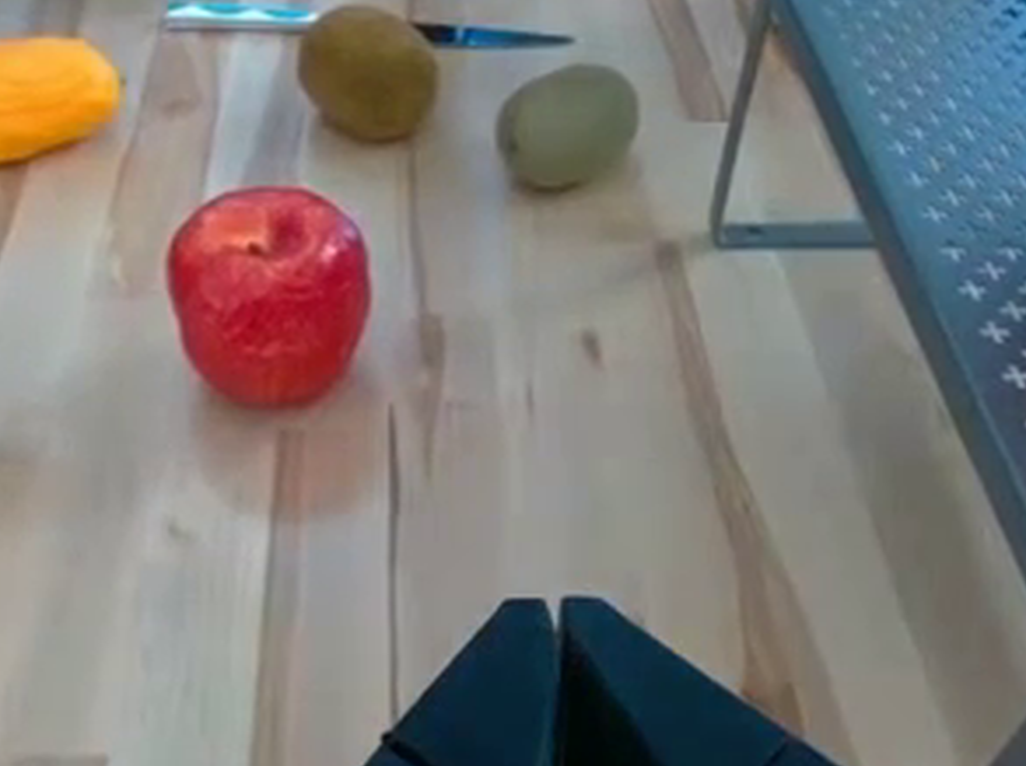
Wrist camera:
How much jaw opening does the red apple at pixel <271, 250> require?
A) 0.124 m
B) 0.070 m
B
